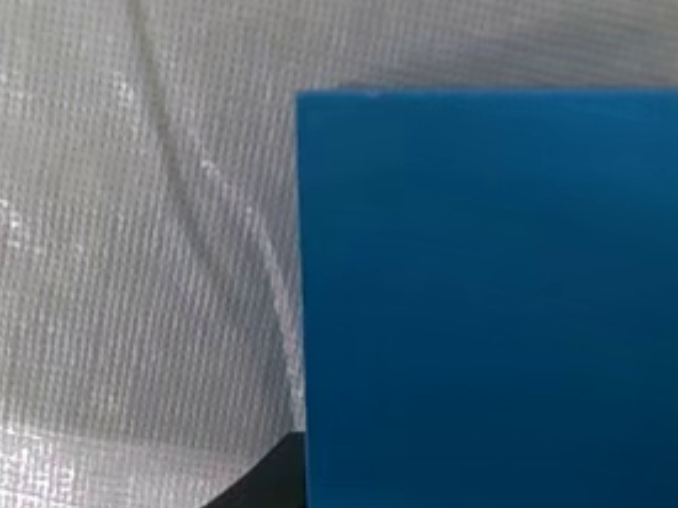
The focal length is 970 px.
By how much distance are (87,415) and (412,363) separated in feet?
0.178

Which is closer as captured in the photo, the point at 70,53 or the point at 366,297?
the point at 366,297

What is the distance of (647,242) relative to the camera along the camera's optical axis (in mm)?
73

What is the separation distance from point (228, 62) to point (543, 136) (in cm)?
4.7

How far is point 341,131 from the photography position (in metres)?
0.074

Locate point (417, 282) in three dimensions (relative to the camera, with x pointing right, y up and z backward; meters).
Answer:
(0.006, -0.002, -0.075)

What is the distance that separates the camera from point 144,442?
0.116 m

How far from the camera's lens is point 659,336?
7.4 cm

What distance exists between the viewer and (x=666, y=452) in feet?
0.246

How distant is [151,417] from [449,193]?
0.187 ft

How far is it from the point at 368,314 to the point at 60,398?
0.179ft

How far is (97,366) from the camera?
115 mm

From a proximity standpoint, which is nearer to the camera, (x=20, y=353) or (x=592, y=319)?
(x=592, y=319)

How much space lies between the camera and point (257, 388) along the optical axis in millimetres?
114

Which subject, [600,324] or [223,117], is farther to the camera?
[223,117]

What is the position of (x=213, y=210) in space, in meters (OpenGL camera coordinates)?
(-0.014, 0.005, -0.111)

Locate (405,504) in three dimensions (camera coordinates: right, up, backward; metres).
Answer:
(0.005, -0.020, -0.078)

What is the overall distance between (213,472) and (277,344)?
18 millimetres

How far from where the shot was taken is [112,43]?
0.109 meters

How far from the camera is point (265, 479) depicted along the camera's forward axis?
0.296 feet
